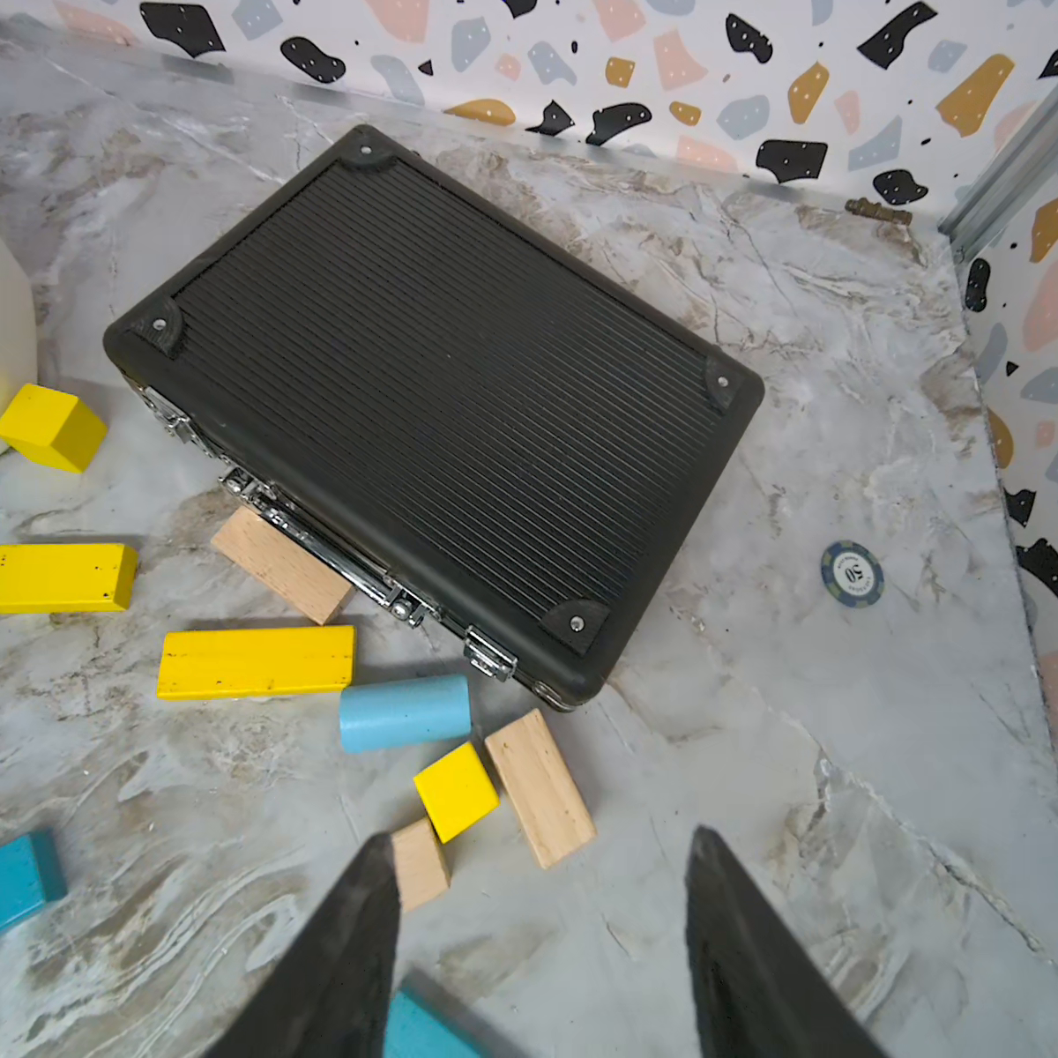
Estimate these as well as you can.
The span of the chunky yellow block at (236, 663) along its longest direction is 9 centimeters.
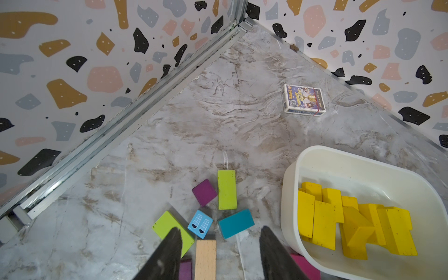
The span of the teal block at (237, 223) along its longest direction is 5 centimeters.
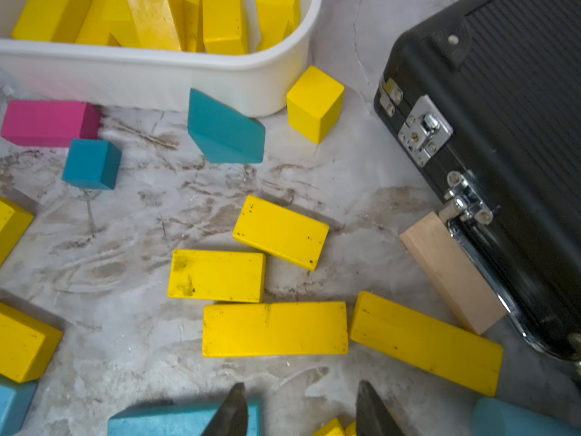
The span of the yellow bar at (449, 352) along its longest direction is 9 centimeters.
